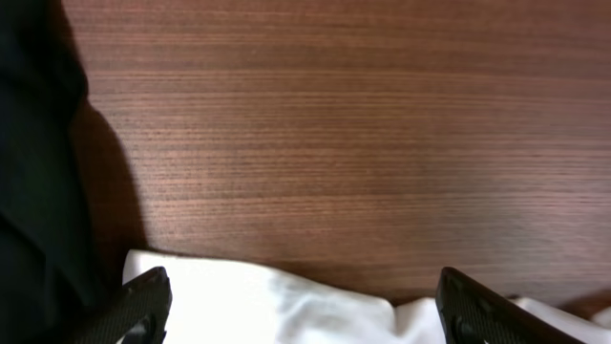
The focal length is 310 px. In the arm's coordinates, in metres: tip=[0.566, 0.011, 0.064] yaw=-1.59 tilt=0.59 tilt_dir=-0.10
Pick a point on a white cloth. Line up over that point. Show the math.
White cloth: pixel (242, 302)
Where the gripper would land: (296, 252)
Gap right in the picture: about -0.028 m
Gap up in the picture: about -0.025 m
Picture right, in the arm's axes = (cos(yaw), sin(yaw)) = (cos(-1.59), sin(-1.59)) = (-0.019, -1.000)
Picture up, in the arm's axes = (-sin(yaw), cos(yaw)) = (1.000, -0.019)
Move = gap right * picture right + gap up * picture up = -0.028 * (-0.019, -1.000) + (-0.025) * (1.000, -0.019) = (-0.024, 0.028) m
New position = tip + move = (0.566, 0.011) + (-0.024, 0.028) = (0.542, 0.039) m
Distance to move = sqrt((-0.024)^2 + 0.028^2) = 0.037 m
Already lined up (within 0.02 m)? 0.037 >= 0.02, so no
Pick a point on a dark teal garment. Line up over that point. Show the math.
Dark teal garment: pixel (50, 286)
Where the gripper would land: (296, 252)
Gap right in the picture: about -0.115 m
Gap up in the picture: about -0.014 m
Picture right, in the arm's axes = (cos(yaw), sin(yaw)) = (cos(-1.59), sin(-1.59)) = (-0.019, -1.000)
Picture up, in the arm's axes = (-sin(yaw), cos(yaw)) = (1.000, -0.019)
Move = gap right * picture right + gap up * picture up = -0.115 * (-0.019, -1.000) + (-0.014) * (1.000, -0.019) = (-0.012, 0.115) m
New position = tip + move = (0.566, 0.011) + (-0.012, 0.115) = (0.554, 0.126) m
Distance to move = sqrt((-0.012)^2 + 0.115^2) = 0.116 m
Already lined up (within 0.02 m)? 0.116 >= 0.02, so no
